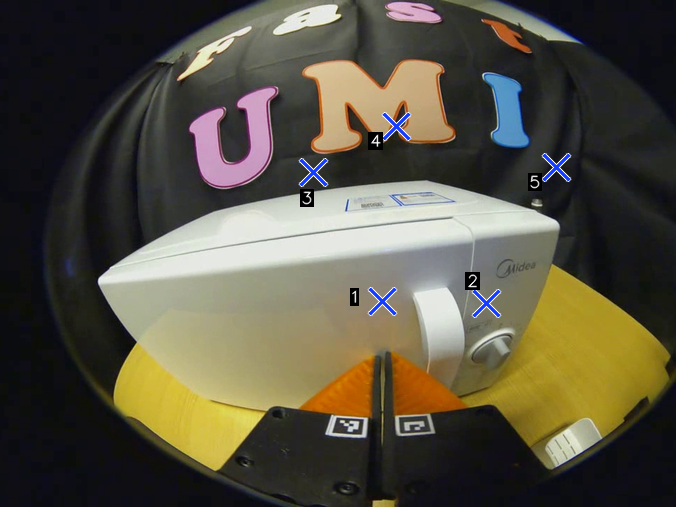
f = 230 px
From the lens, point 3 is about 0.505 m away.
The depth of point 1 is 0.114 m.
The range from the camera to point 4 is 0.441 m.
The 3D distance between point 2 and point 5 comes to 0.740 m.
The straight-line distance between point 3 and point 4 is 0.232 m.
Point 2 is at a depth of 0.114 m.
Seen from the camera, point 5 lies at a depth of 0.403 m.
